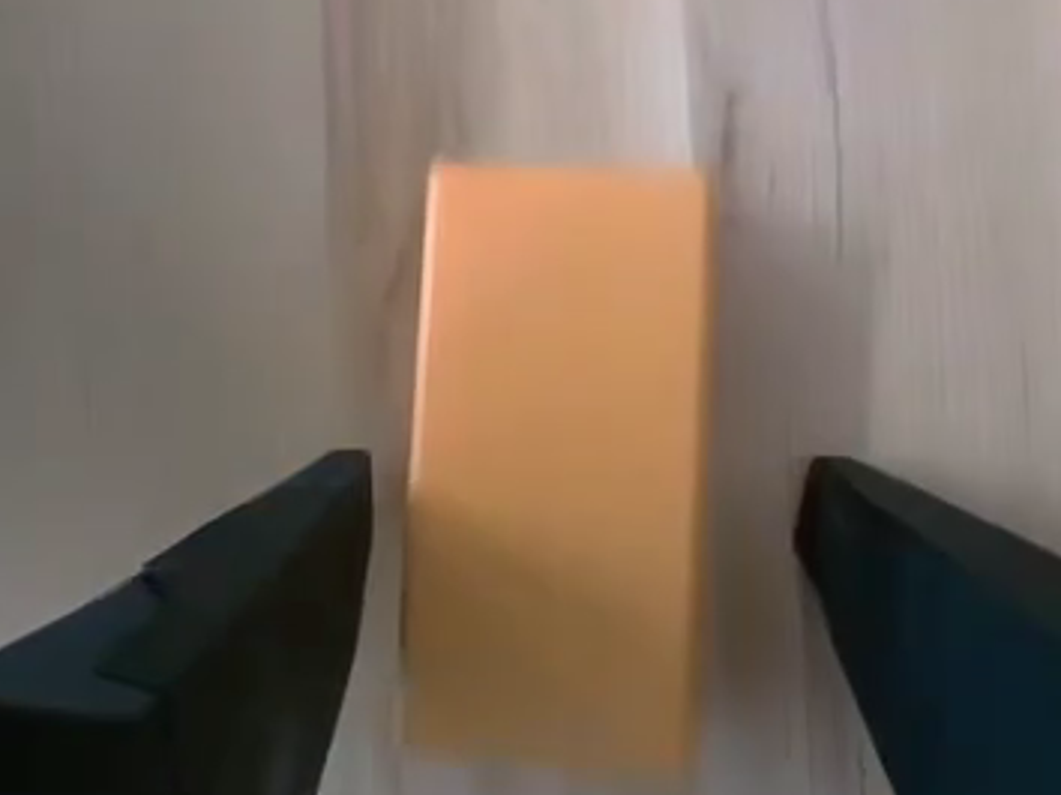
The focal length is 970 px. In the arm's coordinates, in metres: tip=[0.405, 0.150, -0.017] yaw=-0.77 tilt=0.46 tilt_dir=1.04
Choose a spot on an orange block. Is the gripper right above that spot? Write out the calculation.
Orange block: pixel (558, 460)
Going straight down, the gripper lands at: (611, 502)
Error right in the picture ≈ -0.004 m
Error up in the picture ≈ 0.006 m
Picture right, in the arm's axes = (cos(yaw), sin(yaw)) = (cos(-0.77), sin(-0.77)) = (0.718, -0.696)
Picture up, in the arm's axes = (-sin(yaw), cos(yaw)) = (0.696, 0.718)
Move = error right * picture right + error up * picture up = -0.004 * (0.718, -0.696) + 0.006 * (0.696, 0.718) = (0.001, 0.007) m
Target = tip + move = (0.405, 0.150) + (0.001, 0.007) = (0.406, 0.157) m
Distance to move = sqrt(0.001^2 + 0.007^2) = 0.007 m
Lined up (within 0.02 m)? 0.007 < 0.02, so yes
